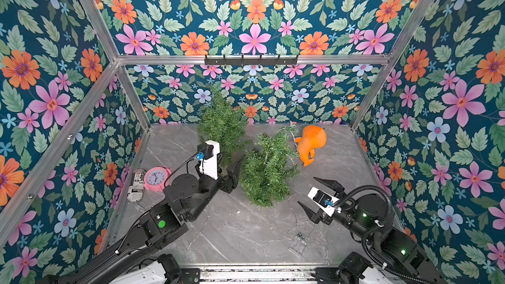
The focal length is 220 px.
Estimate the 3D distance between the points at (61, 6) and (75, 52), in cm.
13.4
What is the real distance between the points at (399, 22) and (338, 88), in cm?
33.7
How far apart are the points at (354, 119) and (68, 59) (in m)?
1.318
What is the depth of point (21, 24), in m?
0.566
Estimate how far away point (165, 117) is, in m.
1.232
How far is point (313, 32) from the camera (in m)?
0.874
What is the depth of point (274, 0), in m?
0.781
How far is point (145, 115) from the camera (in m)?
1.214
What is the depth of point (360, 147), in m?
1.190
